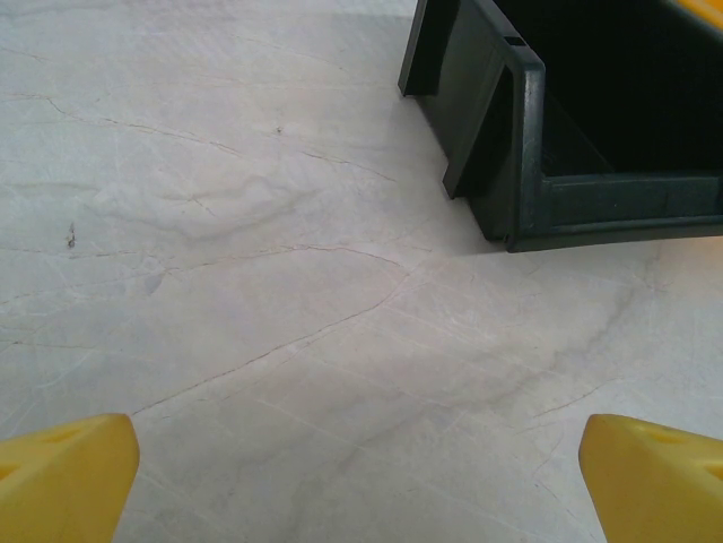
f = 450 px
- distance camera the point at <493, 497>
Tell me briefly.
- The camera sees the point at <493, 497> at a depth of 13.9 cm.
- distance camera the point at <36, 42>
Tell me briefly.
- The camera sees the point at <36, 42> at a depth of 26.0 cm.
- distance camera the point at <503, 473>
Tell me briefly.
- The camera sees the point at <503, 473> at a depth of 14.5 cm.
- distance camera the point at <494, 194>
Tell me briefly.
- The camera sees the point at <494, 194> at a depth of 19.5 cm.
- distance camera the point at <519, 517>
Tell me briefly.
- The camera sees the point at <519, 517> at a depth of 13.7 cm.
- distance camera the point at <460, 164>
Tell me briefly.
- The camera sees the point at <460, 164> at a depth of 20.7 cm.
